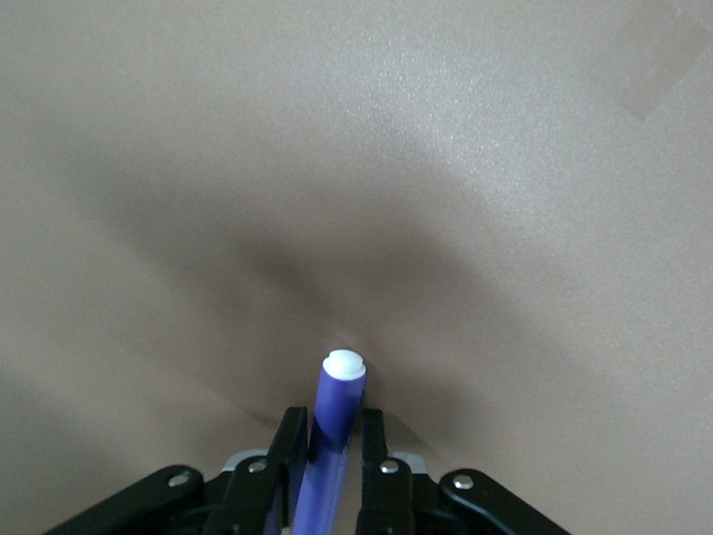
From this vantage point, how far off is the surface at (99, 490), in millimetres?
178 mm

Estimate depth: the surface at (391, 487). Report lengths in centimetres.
10.8 cm

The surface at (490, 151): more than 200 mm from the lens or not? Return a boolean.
false

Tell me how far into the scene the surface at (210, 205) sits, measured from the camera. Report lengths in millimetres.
146 mm

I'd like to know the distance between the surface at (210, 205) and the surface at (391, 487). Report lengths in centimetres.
10.4 cm

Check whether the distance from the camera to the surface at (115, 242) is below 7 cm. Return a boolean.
false

